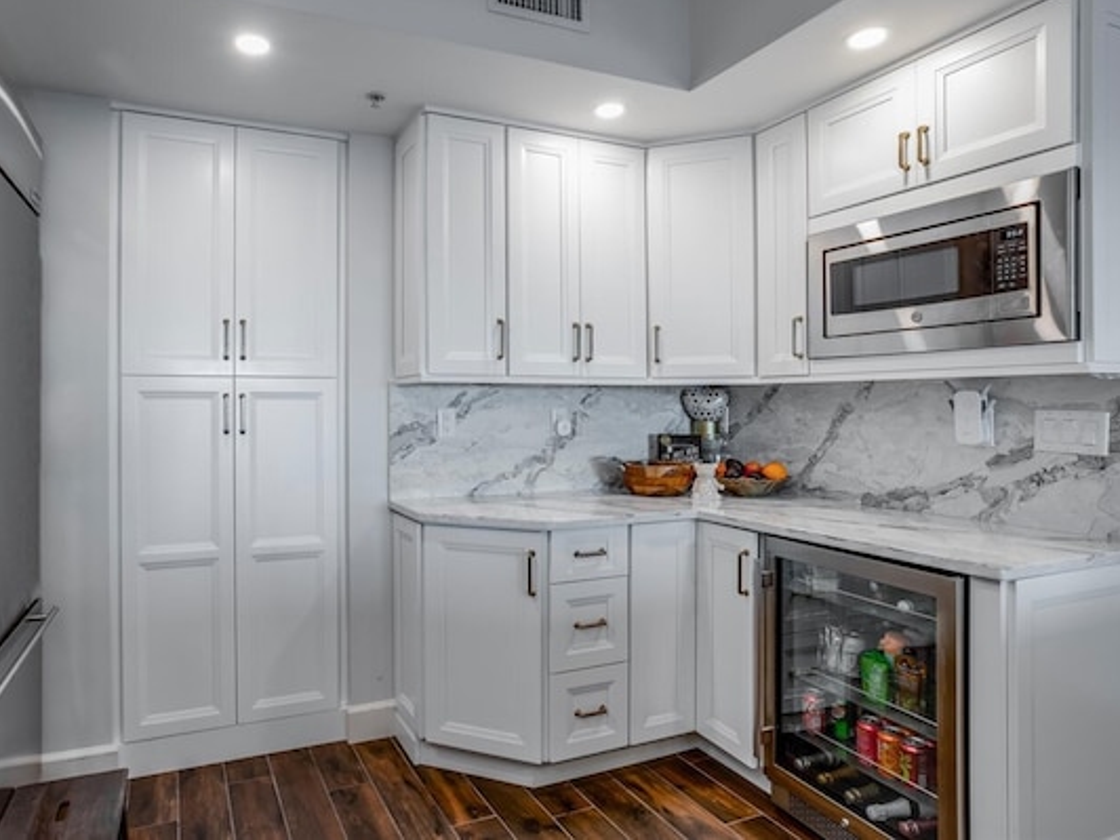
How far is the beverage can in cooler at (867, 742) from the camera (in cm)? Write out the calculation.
Edge pixels: (870, 715), (866, 762)
Real size ≈ 13.6 cm
Size in pixels = √((870 - 866)² + (762 - 715)²) = 47 px
Focal length ≈ 730 px
Distance = focal length × real size / size in pixels = 730 × 13.6 / 47 = 211.2 cm
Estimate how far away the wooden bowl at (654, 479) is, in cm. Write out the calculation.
Edge pixels: (621, 478), (694, 479)
Real size ≈ 29.9 cm
Size in pixels = √((694 - 621)² + (479 - 478)²) = 73 px
Distance = focal length × real size / size in pixels = 730 × 29.9 / 73 = 299.0 cm
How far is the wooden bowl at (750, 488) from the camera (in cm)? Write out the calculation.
Edge pixels: (719, 483), (785, 486)
Real size ≈ 26.2 cm
Size in pixels = √((785 - 719)² + (486 - 483)²) = 66 px
Distance = focal length × real size / size in pixels = 730 × 26.2 / 66 = 289.8 cm
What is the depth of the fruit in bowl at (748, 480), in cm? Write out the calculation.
Edge pixels: (715, 474), (789, 478)
Real size ≈ 29.6 cm
Size in pixels = √((789 - 715)² + (478 - 474)²) = 74 px
Distance = focal length × real size / size in pixels = 730 × 29.6 / 74 = 292.0 cm
